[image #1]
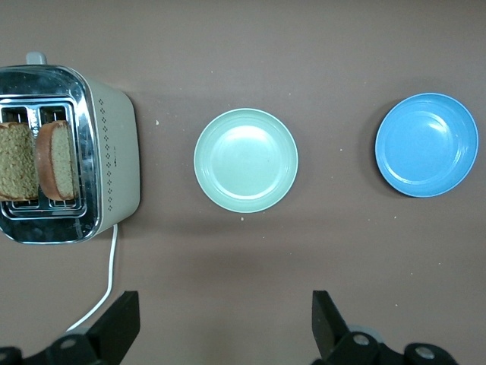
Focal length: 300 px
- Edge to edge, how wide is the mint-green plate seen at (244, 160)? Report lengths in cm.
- Looks like 20.0 cm.
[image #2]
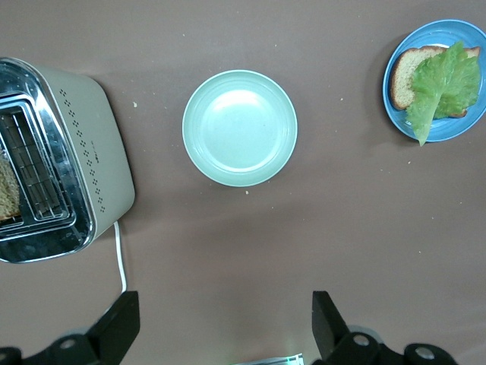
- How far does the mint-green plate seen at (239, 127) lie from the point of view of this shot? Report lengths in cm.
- The camera is 52.3 cm from the mint-green plate seen at (239, 127).
